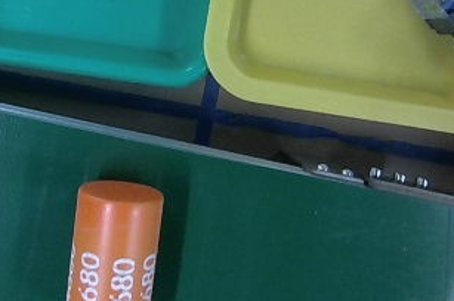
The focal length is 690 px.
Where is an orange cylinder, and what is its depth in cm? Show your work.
Pixel: (119, 213)
Edge pixels: (71, 260), (155, 270)
Apparent size = √((155 - 71)² + (270 - 260)²) = 85 px
Real size ≈ 4.5 cm
Depth = focal length × real size / apparent size = 690 × 4.5 / 85 = 36.5 cm
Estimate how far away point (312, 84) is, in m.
0.431
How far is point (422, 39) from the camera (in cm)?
45.0
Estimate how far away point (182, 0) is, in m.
0.442
